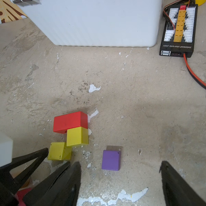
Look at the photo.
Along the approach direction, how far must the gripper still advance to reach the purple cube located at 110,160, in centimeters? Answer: 7.7 cm.
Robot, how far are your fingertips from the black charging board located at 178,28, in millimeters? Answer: 293 mm.
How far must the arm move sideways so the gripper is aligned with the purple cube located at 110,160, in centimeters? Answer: 1.5 cm to the left.
